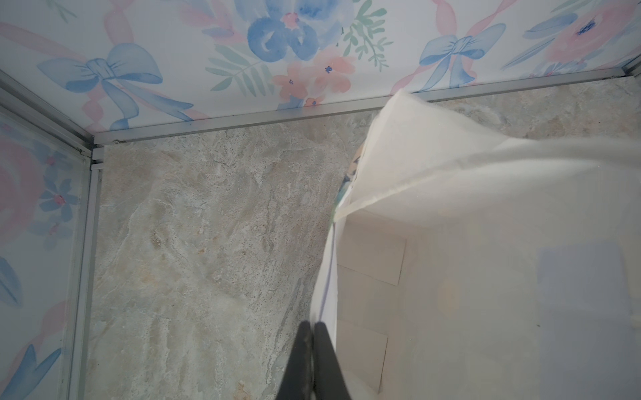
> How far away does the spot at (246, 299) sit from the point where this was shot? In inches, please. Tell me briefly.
Approximately 12.9 inches.
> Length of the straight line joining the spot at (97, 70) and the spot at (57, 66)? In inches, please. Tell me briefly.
roughly 1.6 inches
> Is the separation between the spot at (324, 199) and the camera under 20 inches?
Yep
